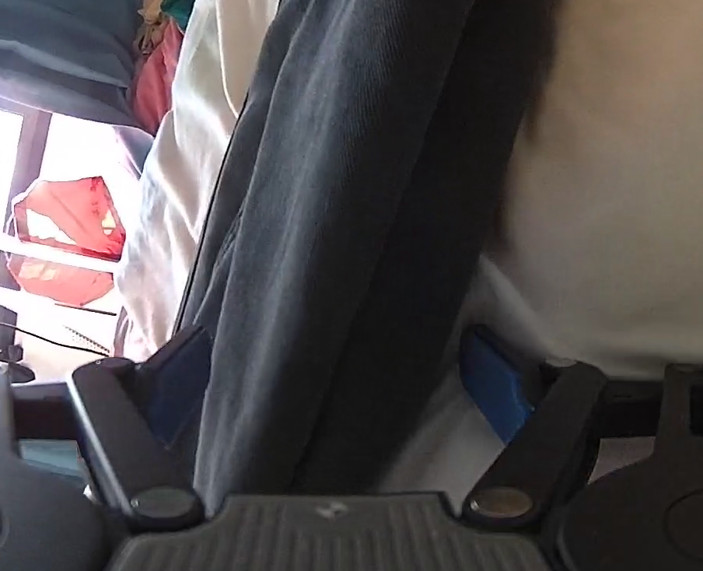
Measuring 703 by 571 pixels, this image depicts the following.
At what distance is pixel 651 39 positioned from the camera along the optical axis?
0.406ft

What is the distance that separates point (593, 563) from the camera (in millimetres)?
50

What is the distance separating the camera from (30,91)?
1.216m

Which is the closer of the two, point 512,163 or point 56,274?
point 512,163

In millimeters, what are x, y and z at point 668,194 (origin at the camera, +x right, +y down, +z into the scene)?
(71, -18, 114)

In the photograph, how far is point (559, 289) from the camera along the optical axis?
13.7 centimetres

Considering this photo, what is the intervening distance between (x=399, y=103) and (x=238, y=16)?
378 mm

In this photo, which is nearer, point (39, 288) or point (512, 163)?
point (512, 163)

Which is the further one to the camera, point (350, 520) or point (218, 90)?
point (218, 90)

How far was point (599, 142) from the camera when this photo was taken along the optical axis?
0.134 m

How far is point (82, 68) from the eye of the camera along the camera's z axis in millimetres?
1264

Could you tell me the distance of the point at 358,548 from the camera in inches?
2.18

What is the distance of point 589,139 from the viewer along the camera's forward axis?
137 millimetres

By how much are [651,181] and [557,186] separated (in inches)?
1.09

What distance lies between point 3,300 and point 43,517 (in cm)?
128.6

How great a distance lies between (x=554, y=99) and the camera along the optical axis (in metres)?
0.149

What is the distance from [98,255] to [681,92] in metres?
1.439

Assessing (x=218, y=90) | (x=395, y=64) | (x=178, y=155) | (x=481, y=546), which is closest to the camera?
(x=481, y=546)

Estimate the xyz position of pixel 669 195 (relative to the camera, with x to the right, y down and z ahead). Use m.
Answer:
(0.071, -0.018, 0.114)

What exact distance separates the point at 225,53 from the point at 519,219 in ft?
1.155

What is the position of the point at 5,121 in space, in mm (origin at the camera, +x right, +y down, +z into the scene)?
(-1120, -493, 1573)

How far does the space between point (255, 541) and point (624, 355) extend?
0.096m

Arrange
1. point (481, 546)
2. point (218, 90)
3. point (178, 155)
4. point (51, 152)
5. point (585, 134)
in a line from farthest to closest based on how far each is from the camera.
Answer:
point (51, 152) → point (178, 155) → point (218, 90) → point (585, 134) → point (481, 546)
